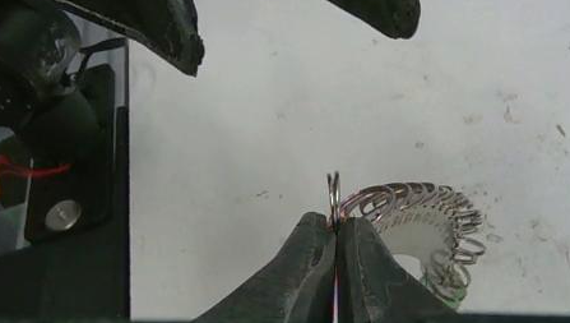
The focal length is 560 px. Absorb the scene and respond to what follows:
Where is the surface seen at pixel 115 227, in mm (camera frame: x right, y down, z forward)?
(-133, 53, 456)

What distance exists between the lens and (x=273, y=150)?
1.541ft

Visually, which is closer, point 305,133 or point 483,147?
point 483,147

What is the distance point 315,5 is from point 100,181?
10.96 inches

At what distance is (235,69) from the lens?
1.801ft

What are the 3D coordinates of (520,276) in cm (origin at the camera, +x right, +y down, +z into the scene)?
(15.4, 7.5, 34.7)

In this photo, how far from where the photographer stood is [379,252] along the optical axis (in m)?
0.11

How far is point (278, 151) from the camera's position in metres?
0.47

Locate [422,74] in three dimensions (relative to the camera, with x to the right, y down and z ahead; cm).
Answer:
(12.3, -7.7, 48.3)

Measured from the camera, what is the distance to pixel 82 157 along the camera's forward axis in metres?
0.50

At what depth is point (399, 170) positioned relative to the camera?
16.68 inches

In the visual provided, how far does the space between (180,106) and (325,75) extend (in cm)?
13.9

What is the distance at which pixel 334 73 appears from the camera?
0.51m

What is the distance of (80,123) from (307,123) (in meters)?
0.19

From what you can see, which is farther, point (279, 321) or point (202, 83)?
point (202, 83)

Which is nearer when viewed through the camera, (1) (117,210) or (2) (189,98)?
(1) (117,210)

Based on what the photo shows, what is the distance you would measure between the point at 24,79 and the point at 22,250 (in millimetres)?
139

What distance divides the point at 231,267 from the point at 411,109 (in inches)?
7.71

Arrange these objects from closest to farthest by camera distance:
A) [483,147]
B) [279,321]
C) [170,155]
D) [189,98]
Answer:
[279,321] → [483,147] → [170,155] → [189,98]

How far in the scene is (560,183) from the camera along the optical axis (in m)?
0.38

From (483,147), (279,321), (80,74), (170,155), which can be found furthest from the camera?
(80,74)

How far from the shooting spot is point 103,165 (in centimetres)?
49.5

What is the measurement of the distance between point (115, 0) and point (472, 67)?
0.37 metres
